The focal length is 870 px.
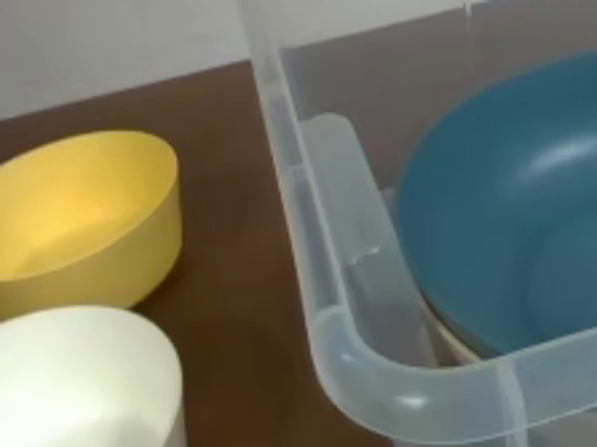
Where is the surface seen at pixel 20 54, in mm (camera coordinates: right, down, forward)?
(-198, -121, 627)

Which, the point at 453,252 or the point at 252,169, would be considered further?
the point at 252,169

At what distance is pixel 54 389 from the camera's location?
35.6 centimetres

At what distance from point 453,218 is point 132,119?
12.85 inches

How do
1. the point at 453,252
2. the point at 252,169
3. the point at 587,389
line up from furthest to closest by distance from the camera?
the point at 252,169 → the point at 453,252 → the point at 587,389

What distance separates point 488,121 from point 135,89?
1.166 feet

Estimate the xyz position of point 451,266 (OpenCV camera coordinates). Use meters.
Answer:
(0.056, 0.015, 0.315)

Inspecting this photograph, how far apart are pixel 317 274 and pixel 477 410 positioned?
0.041m

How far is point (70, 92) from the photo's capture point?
0.644 metres

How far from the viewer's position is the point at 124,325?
0.341m

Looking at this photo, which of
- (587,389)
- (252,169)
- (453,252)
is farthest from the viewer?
(252,169)

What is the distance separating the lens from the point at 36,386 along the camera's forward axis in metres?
0.354

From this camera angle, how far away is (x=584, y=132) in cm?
36.3

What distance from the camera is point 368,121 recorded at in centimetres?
41.8

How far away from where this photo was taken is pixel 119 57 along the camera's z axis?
63.1 centimetres

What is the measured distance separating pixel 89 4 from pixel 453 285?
1.311ft

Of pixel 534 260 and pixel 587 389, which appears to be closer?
pixel 587 389

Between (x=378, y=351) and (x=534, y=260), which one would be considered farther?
(x=534, y=260)

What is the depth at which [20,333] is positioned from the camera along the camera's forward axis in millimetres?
347

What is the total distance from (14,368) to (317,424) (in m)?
0.119

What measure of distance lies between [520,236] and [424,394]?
191 mm

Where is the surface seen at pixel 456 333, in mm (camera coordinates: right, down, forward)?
(50, 34, 275)

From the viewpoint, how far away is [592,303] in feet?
1.039
